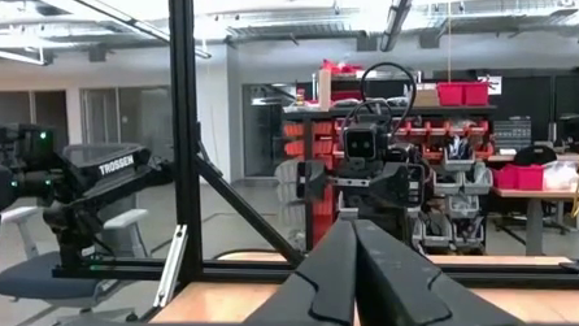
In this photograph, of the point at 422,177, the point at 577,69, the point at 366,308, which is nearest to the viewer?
the point at 366,308

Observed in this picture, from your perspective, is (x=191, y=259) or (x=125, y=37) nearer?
(x=191, y=259)

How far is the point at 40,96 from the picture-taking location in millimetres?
5282

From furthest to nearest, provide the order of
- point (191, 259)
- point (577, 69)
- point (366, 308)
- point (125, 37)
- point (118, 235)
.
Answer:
point (125, 37) → point (577, 69) → point (118, 235) → point (191, 259) → point (366, 308)

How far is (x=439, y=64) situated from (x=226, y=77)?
2.560 m

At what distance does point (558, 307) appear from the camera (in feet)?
2.009

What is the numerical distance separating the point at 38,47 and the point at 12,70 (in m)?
0.475

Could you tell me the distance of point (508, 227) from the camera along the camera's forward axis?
3.617 metres

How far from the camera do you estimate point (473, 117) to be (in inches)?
85.72

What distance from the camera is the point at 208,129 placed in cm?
524.5

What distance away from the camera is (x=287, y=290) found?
0.222 ft

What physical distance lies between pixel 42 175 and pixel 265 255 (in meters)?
0.443

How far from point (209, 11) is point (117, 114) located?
5.747 feet

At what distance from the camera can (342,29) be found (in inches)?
193.70

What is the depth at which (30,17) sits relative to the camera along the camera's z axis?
4609 mm

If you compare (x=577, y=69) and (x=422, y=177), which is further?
(x=577, y=69)

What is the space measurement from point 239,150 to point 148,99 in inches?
49.87

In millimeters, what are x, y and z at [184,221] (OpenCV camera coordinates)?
(-188, 106, 769)

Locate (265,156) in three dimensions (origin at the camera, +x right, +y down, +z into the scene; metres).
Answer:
(-0.293, -0.080, 5.262)

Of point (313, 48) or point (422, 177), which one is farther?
point (313, 48)

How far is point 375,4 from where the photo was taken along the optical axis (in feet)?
15.178

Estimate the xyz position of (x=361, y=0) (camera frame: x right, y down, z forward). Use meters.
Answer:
(0.795, -1.783, 4.576)

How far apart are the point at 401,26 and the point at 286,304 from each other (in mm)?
5040
